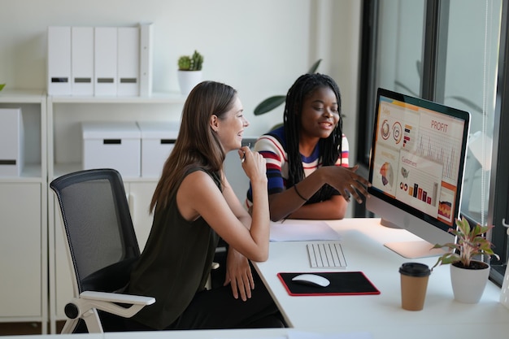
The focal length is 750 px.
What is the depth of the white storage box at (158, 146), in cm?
368.4
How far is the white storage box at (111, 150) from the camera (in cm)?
364.8
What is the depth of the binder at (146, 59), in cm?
367.0
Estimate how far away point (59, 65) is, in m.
3.638
